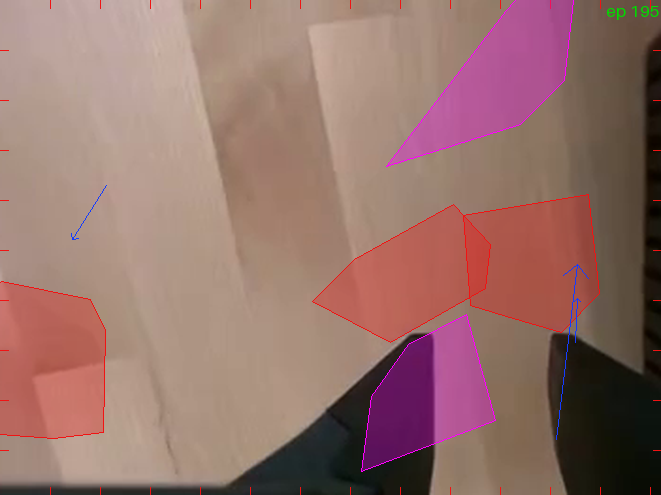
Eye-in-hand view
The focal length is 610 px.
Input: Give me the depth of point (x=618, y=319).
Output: 29.5 cm.
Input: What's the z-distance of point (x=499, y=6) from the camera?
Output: 27.6 cm.
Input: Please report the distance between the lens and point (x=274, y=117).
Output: 27.2 cm.
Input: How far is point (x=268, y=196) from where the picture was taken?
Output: 27.4 cm.
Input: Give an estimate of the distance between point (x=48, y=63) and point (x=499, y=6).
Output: 19.2 cm.
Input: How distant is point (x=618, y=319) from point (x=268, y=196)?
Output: 18.5 cm.
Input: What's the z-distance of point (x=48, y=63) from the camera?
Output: 26.2 cm.
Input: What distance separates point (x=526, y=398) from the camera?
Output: 29.4 cm.
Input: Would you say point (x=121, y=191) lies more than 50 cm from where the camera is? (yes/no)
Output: No.
